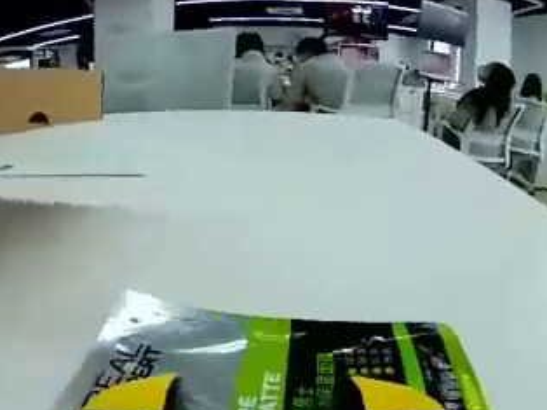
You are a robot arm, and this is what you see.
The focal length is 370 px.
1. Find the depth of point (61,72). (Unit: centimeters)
It's 21.8 cm away.
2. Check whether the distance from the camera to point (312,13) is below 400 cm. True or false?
False
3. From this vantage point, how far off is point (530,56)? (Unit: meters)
About 3.918 m.
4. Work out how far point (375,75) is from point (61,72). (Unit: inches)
I'd say 90.1 in.
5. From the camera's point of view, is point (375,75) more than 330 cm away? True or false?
False
